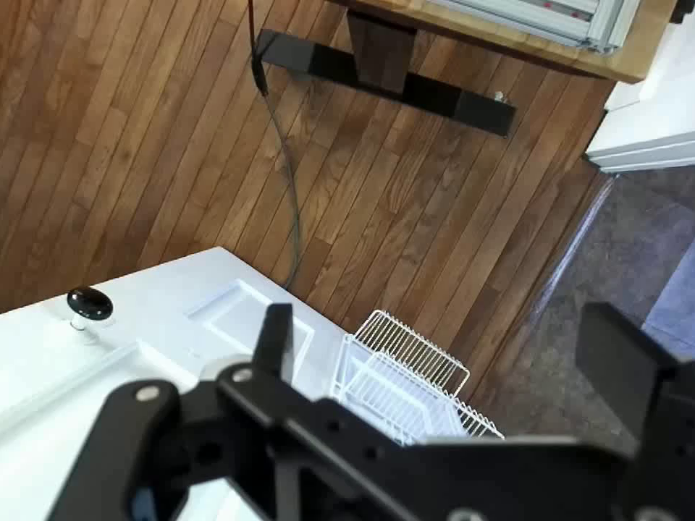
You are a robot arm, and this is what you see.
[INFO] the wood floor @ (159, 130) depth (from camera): 145.7cm
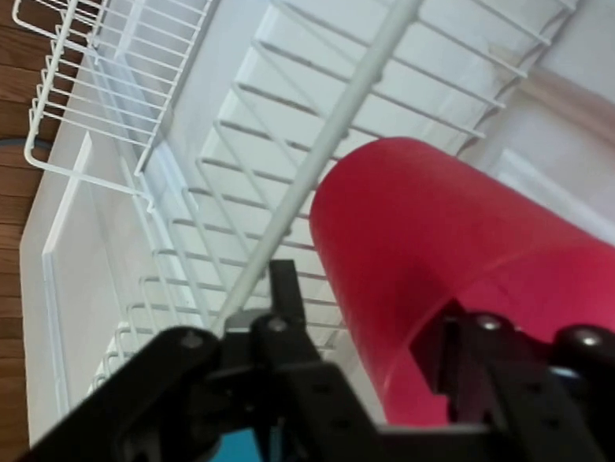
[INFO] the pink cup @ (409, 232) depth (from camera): 16.5cm
